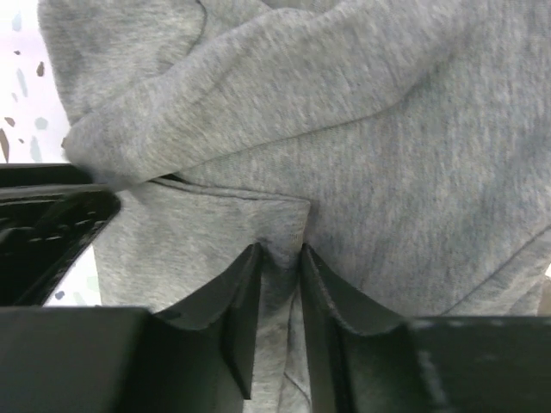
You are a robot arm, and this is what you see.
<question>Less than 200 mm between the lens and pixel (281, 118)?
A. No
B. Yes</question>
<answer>B</answer>
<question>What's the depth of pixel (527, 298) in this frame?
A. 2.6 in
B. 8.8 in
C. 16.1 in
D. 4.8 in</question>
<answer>D</answer>
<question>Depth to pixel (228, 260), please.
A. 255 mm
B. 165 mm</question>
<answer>B</answer>
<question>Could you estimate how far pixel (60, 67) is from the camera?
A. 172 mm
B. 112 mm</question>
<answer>A</answer>
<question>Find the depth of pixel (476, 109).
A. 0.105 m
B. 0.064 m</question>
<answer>A</answer>
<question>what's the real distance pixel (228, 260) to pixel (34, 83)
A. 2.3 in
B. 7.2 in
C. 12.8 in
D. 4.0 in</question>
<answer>B</answer>
